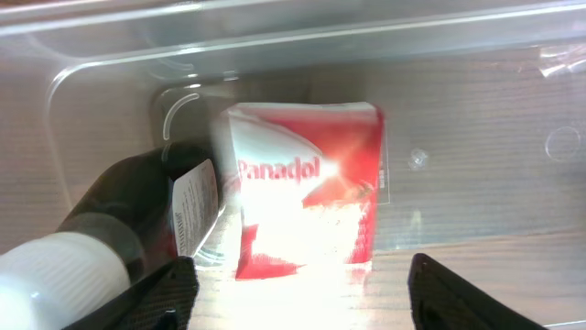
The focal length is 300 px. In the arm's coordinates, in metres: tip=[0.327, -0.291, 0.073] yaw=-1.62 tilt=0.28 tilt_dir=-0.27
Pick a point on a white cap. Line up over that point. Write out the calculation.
White cap: pixel (64, 280)
Where the gripper would land: (288, 228)
Offset right in the image: about -0.052 m
Offset up in the image: about 0.012 m, ignoring height (the point only appears below the landing spot because of the viewpoint)
Image right, in the arm's axes = (cos(yaw), sin(yaw)) = (cos(-1.62), sin(-1.62)) = (-0.049, -0.999)
Image up, in the arm's axes = (-sin(yaw), cos(yaw)) = (0.999, -0.049)
Move = offset right * image right + offset up * image up = -0.052 * (-0.049, -0.999) + 0.012 * (0.999, -0.049) = (0.015, 0.051) m
Goal = tip + move = (0.327, -0.291) + (0.015, 0.051) = (0.342, -0.240) m
Length of the move = sqrt(0.015^2 + 0.051^2) = 0.053 m
Lined up before the move (within 0.02 m)? 0.053 >= 0.02, so no
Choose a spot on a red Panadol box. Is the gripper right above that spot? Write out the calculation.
Red Panadol box: pixel (307, 183)
Where the gripper would land: (288, 228)
Offset right in the image: about 0.008 m
Offset up in the image: about 0.019 m
Image right, in the arm's axes = (cos(yaw), sin(yaw)) = (cos(-1.62), sin(-1.62)) = (-0.049, -0.999)
Image up, in the arm's axes = (-sin(yaw), cos(yaw)) = (0.999, -0.049)
Move = offset right * image right + offset up * image up = 0.008 * (-0.049, -0.999) + 0.019 * (0.999, -0.049) = (0.019, -0.009) m
Goal = tip + move = (0.327, -0.291) + (0.019, -0.009) = (0.346, -0.300) m
Length of the move = sqrt(0.019^2 + (-0.009)^2) = 0.021 m
Lined up (within 0.02 m)? 0.021 >= 0.02, so no
